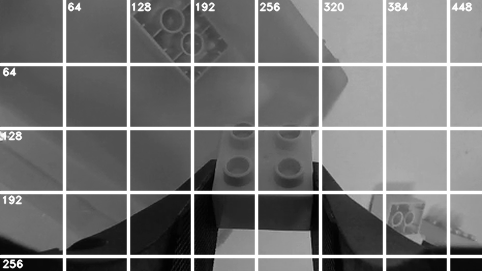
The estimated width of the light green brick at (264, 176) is 31 mm.
